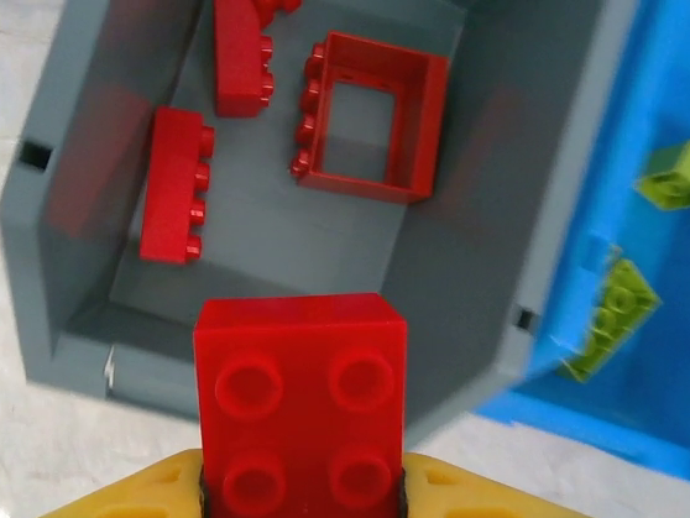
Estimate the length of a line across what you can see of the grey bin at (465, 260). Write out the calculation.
True span ≈ 15.9 cm
Edge pixels: (0, 223), (568, 223)
Span in the image = 568 - 0 = 568 px
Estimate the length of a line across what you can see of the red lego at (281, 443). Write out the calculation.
True span ≈ 3.0 cm
Edge pixels: (203, 443), (401, 443)
Span in the image = 401 - 203 = 198 px
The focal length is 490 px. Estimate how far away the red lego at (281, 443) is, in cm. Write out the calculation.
Depth = focal length × true span / span in the image = 490 × 3.0 / 198 = 7.4 cm
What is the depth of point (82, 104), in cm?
12.5
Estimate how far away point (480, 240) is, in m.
0.18
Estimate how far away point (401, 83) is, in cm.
24.7
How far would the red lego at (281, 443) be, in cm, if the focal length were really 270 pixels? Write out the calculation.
Depth = focal length × true span / span in the image = 270 × 3.0 / 198 = 4.1 cm
